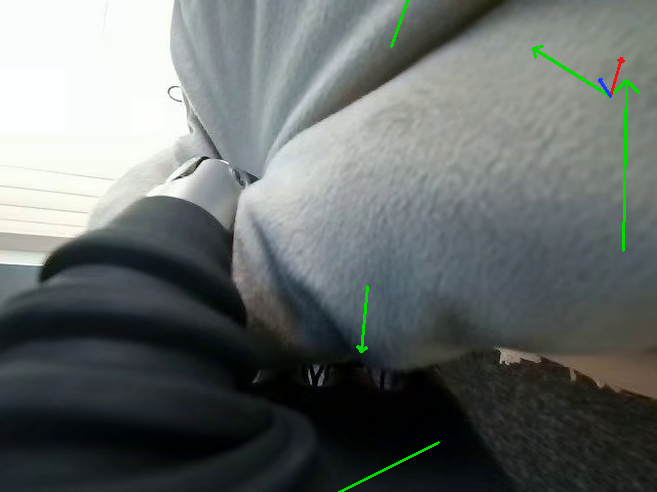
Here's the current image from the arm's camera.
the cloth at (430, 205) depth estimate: 0.05m
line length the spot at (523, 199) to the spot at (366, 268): 0.03m
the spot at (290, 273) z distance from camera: 0.07m
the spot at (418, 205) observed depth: 0.05m
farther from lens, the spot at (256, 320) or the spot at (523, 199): The spot at (256, 320)
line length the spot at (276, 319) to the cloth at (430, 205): 0.04m
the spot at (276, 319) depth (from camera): 0.07m
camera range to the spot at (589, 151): 0.04m
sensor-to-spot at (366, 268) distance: 0.06m
